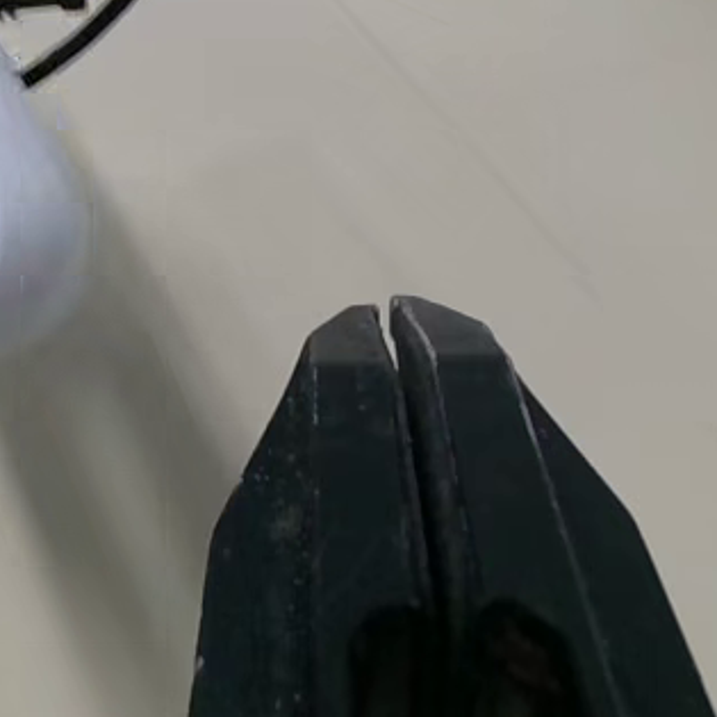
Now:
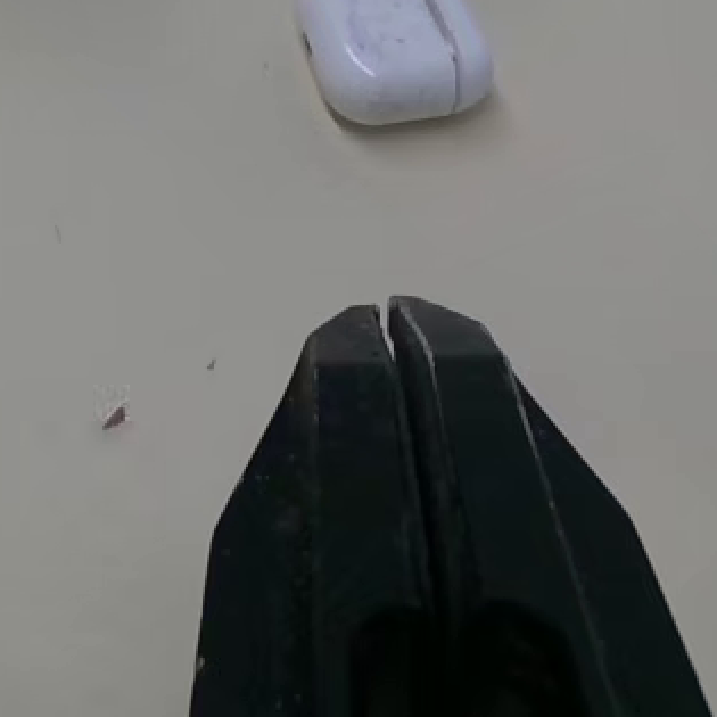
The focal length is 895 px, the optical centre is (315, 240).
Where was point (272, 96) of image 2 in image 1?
hidden
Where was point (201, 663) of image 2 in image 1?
on the gripper
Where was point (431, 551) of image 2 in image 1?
on the gripper
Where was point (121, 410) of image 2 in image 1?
out of view
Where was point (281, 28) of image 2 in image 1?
hidden
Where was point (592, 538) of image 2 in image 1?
on the gripper
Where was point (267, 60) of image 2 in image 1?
hidden
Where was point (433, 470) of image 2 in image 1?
on the gripper
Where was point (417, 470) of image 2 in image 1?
on the gripper
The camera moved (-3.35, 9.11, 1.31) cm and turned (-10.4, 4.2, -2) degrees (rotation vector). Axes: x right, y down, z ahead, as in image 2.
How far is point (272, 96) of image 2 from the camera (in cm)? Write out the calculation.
Match in image 1: hidden, so can't triangulate
Depth by eye ≈ 23.1 cm
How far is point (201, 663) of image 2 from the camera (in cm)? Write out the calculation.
Match in image 1: it moves with the camera, so can't triangulate
Depth by eye ≈ 5.6 cm
